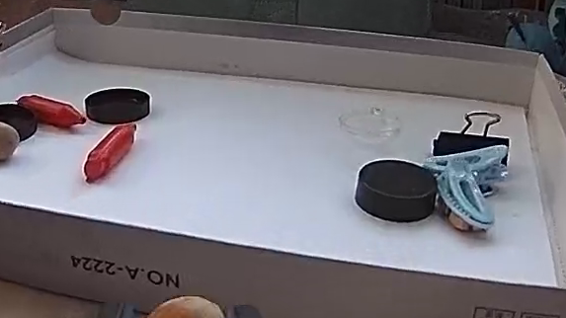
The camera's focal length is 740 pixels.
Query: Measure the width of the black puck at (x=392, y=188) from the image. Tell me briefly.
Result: Just about 3.2 centimetres.
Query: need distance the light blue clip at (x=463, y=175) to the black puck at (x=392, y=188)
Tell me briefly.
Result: The distance is about 3.3 centimetres.
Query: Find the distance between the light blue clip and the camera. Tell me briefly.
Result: Depth: 28.8 centimetres.
